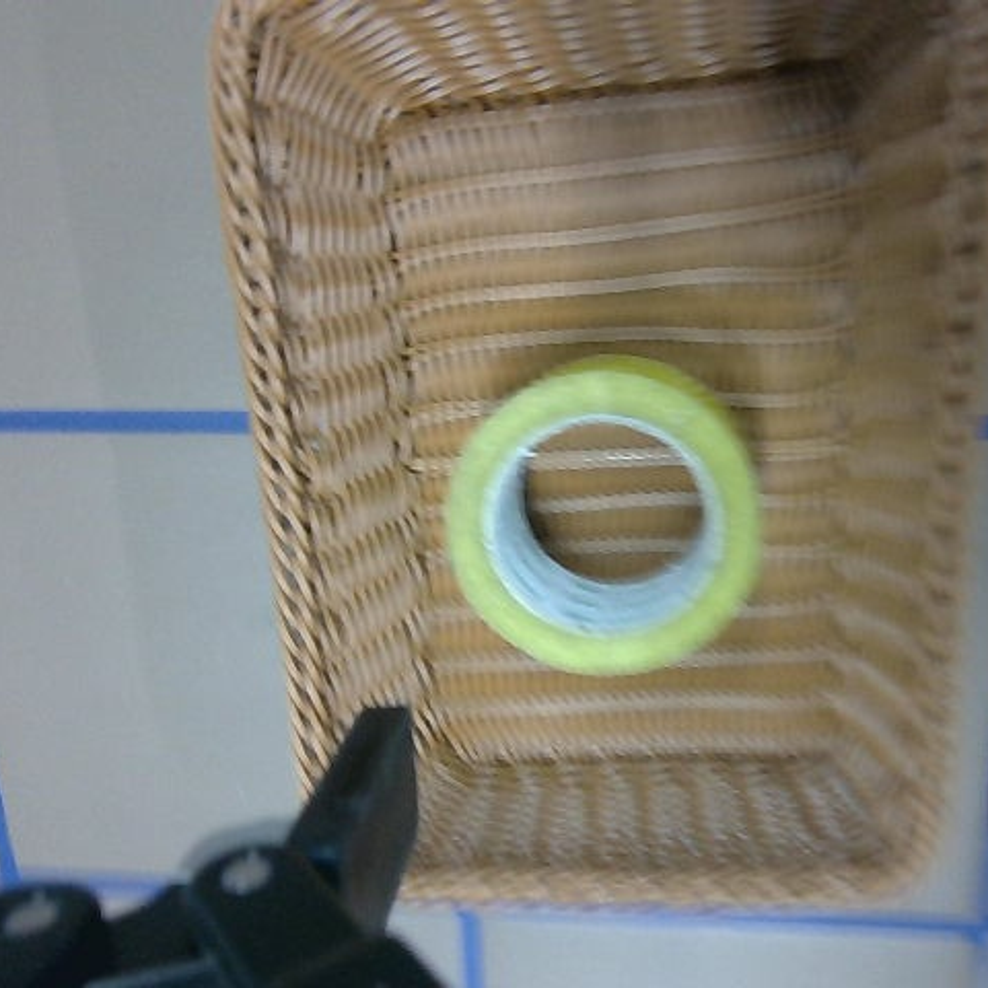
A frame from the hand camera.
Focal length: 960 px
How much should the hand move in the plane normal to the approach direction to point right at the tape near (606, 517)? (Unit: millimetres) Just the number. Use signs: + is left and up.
27, -21

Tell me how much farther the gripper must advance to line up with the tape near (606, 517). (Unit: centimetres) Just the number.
24

